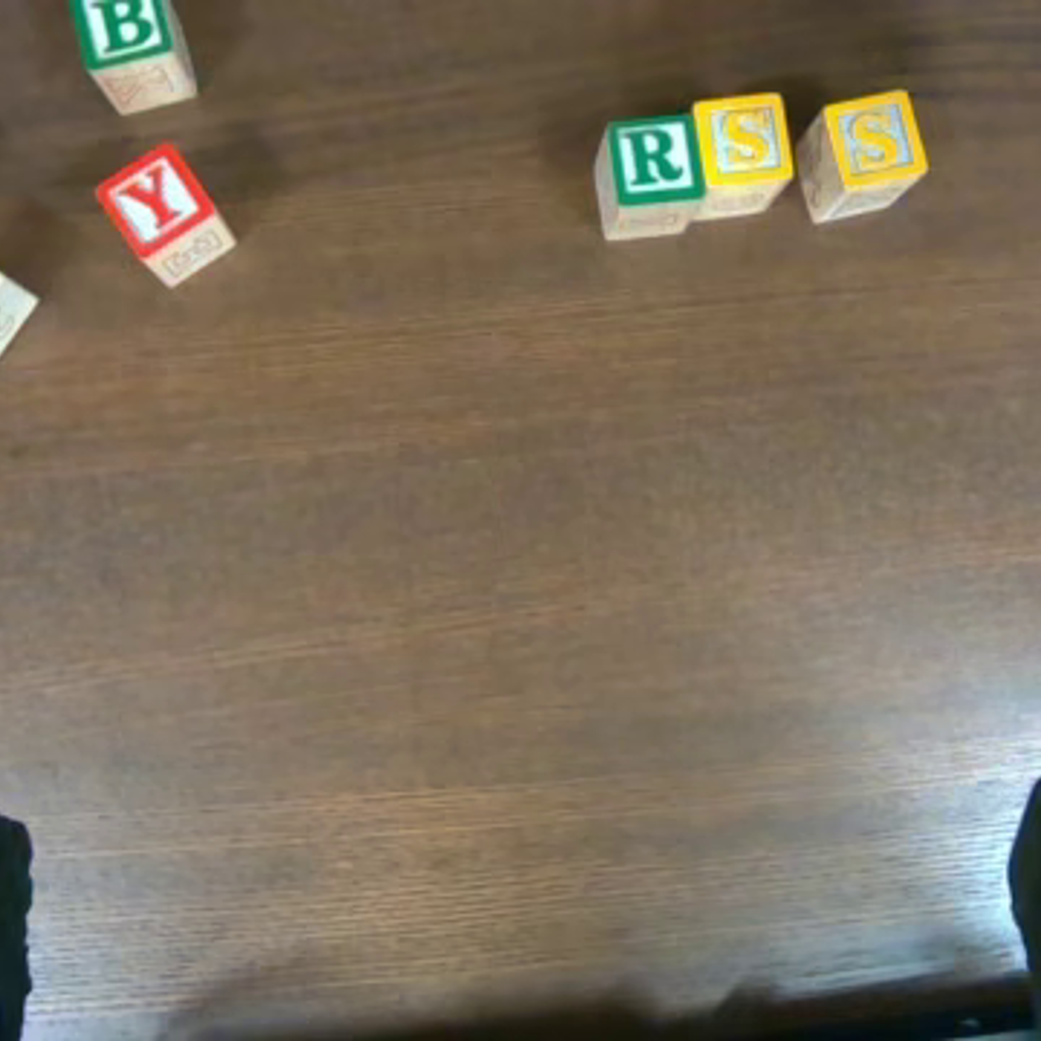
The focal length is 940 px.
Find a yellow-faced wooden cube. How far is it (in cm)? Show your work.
Position in the image: (744, 146)
Edges: (744, 96), (744, 215)
Span in the image = 215 − 96 = 119 px
Actual span ≈ 3.8 cm
Depth = focal length × actual span ÷ span in the image = 940 × 3.8 ÷ 119 = 30.0 cm
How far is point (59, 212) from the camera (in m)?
0.338
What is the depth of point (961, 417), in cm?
34.1
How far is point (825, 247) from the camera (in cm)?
34.4
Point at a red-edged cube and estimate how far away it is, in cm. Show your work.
Position in the image: (160, 206)
Edges: (129, 241), (203, 191)
Span in the image = √((203 − 129)² + (241 − 191)²) = 89 px
Actual span ≈ 2.9 cm
Depth = focal length × actual span ÷ span in the image = 940 × 2.9 ÷ 89 = 30.6 cm
